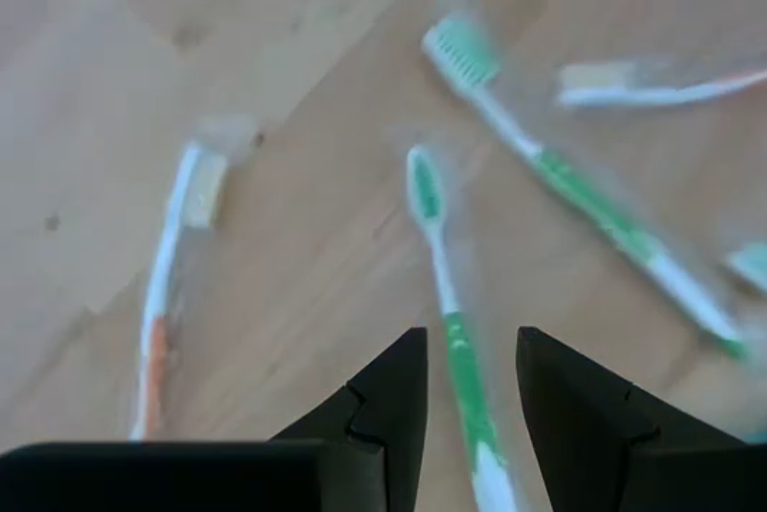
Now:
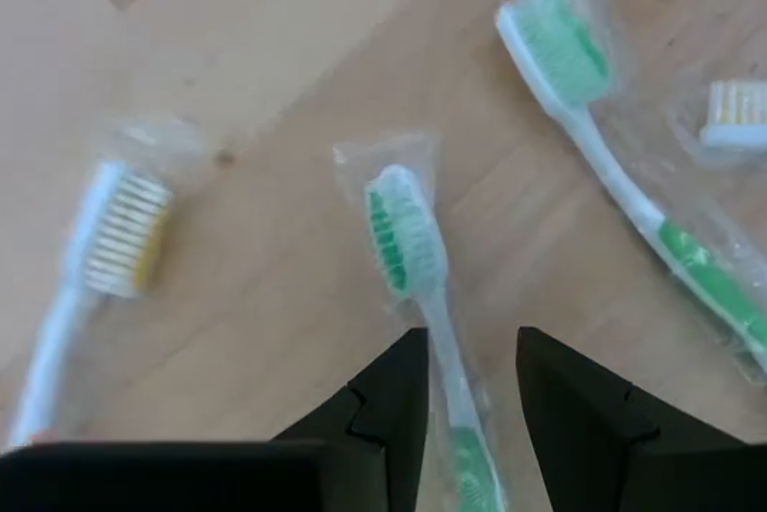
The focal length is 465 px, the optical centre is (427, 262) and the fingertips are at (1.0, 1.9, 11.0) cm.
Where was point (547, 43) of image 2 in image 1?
[457, 50]
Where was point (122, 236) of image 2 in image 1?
[201, 192]
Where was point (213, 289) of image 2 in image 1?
[260, 222]
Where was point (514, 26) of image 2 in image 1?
[436, 43]
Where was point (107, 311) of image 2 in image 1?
[195, 241]
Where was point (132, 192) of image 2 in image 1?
[206, 165]
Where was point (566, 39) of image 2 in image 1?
[468, 46]
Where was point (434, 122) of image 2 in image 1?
[391, 107]
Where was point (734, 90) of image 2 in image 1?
[575, 69]
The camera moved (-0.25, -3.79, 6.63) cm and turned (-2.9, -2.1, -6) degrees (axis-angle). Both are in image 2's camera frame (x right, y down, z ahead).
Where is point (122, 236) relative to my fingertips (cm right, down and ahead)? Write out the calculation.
In image 1: (201, 192)
Lens distortion: small
Corrected for the turn = (201, 192) rotated by (2.9, 2.1, 6) degrees = (229, 147)
Parallax in x = 229 - 122 = 107 px
Pixels from centre = 229 - 427 = -198 px
Depth = (focal length * move right - pixels from centre * move ahead) / parallax = (465 * (-0.25) - (-198) * 6.63) / 107 = (-116.25 - (-1312.74)) / 107 = 1196.49 / 107 = 11.2 cm
Right of the camera = (x - centre x) * depth / focal length = (122 - 427) * 11.2 / 465 = -7.3 cm
Down from the camera = (y - centre y) * depth / focal length = (236 - 262) * 11.2 / 465 = -0.6 cm
Offset = (right, down, depth) - fingertips = (-7.3, -0.6, 11.2) - (1.0, 1.9, 11.0) = (-8.3, -2.5, 0.2) cm
Between the fingers? no
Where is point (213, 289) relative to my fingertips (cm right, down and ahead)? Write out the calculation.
In image 1: (260, 222)
Lens distortion: small
Corrected for the turn = (260, 222) rotated by (2.9, 2.1, 6) degrees = (284, 183)
Parallax in y = 183 - 289 = -106 px
Pixels from centre = 183 - 262 = -79 px
Depth = (focal length * move down - pixels from centre * move ahead) / parallax = (465 * (-3.79) - (-79) * 6.63) / (-106) = (-1762.35 - (-523.77)) / (-106) = -1238.58 / (-106) = 11.7 cm
Right of the camera = (x - centre x) * depth / focal length = (213 - 427) * 11.7 / 465 = -5.4 cm
Down from the camera = (y - centre y) * depth / focal length = (289 - 262) * 11.7 / 465 = 0.7 cm
Offset = (right, down, depth) - fingertips = (-5.4, 0.7, 11.7) - (1.0, 1.9, 11.0) = (-6.4, -1.2, 0.7) cm
Between the fingers? no
